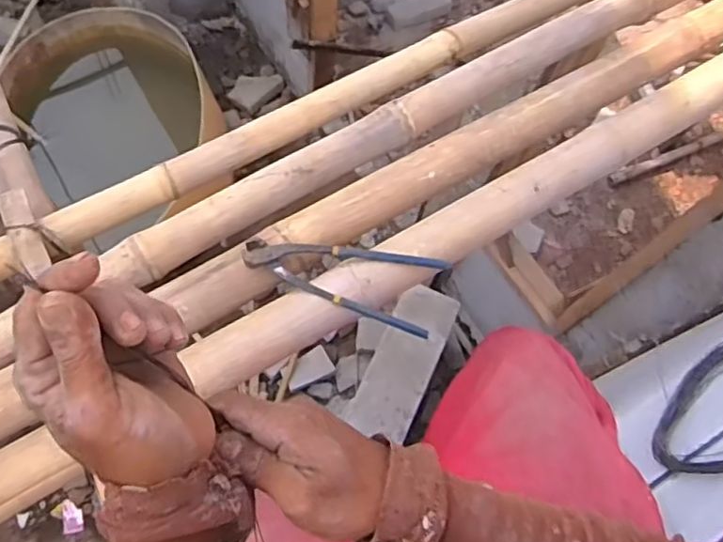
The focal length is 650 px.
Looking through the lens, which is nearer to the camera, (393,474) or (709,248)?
(393,474)

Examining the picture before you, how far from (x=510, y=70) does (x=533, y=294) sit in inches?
59.08

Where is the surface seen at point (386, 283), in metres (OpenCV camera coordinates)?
(0.026, 0.013, 0.712)

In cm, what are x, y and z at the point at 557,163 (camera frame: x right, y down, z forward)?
(22.8, -12.7, 78.1)

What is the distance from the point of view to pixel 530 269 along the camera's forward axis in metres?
2.266

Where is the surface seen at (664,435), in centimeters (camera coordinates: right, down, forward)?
(33.8, 18.4, 76.7)

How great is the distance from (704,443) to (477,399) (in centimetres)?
27.3

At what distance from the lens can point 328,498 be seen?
349mm

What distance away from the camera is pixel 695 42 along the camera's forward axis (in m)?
0.915

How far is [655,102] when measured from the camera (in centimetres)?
84.6

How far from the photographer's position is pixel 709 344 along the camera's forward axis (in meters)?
0.863

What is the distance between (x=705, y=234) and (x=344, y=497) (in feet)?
4.320

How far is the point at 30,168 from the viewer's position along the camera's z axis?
2.712 feet

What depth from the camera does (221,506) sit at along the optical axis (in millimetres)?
323

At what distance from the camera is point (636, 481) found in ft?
2.291

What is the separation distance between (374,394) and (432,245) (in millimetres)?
1642

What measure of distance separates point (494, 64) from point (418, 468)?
0.605 meters

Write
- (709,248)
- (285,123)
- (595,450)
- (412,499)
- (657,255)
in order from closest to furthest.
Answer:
(412,499)
(595,450)
(285,123)
(709,248)
(657,255)

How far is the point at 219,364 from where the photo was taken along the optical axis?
65.7 cm

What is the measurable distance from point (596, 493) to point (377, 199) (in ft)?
1.263

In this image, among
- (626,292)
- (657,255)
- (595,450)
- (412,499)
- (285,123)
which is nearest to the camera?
(412,499)

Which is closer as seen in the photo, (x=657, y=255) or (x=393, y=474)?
(x=393, y=474)

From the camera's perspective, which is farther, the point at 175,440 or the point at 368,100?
the point at 368,100
